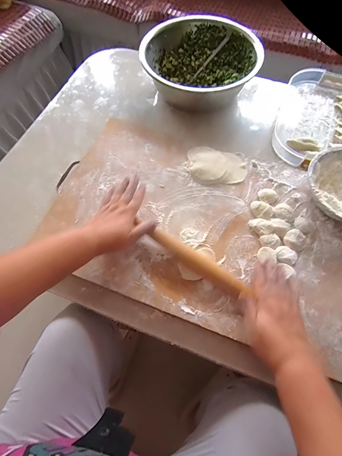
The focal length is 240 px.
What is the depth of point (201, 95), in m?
0.559
